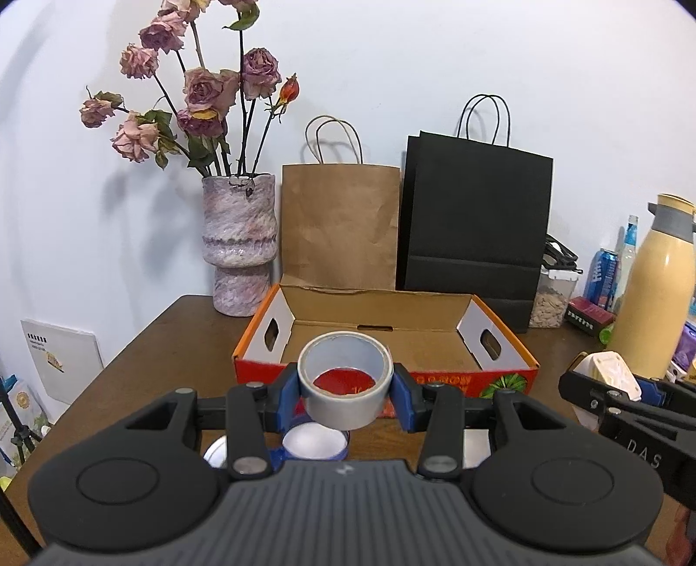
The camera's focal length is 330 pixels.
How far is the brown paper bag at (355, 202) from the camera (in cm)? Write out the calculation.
Actual span ≈ 20.8 cm
Edges: (281, 199), (398, 205)
Apparent span = √((398 − 281)² + (205 − 199)²) = 117 px
Distance = focal length × actual span ÷ apparent span = 330 × 20.8 ÷ 117 = 58.7 cm
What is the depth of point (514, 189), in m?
0.479
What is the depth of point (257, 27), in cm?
46.9
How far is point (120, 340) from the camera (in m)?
0.715
